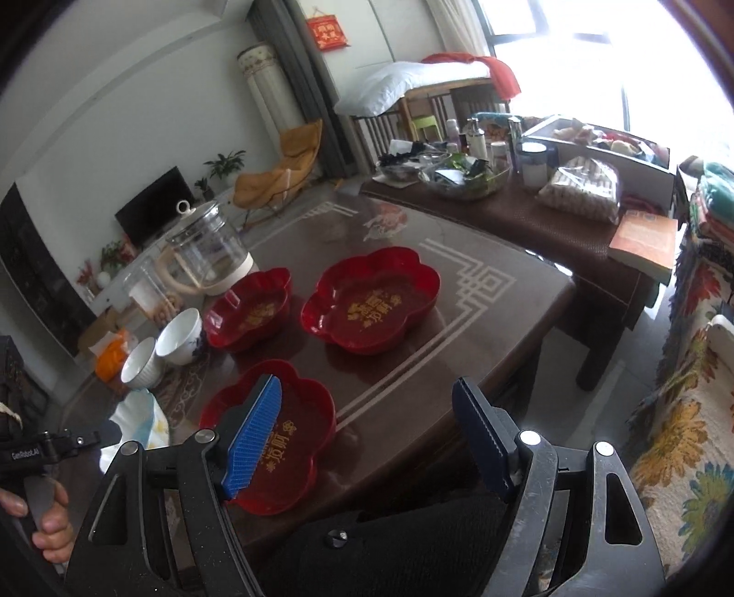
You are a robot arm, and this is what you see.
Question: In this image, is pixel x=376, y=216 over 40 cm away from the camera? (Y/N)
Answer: Y

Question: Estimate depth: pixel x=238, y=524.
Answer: around 21.1 cm

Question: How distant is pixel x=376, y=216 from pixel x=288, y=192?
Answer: around 158.6 cm

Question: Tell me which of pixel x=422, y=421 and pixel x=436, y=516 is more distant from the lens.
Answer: pixel x=422, y=421

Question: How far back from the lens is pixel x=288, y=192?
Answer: around 192.7 cm

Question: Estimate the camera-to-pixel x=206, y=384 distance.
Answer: around 38.5 cm

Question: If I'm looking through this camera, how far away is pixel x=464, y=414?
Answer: around 9.7 cm

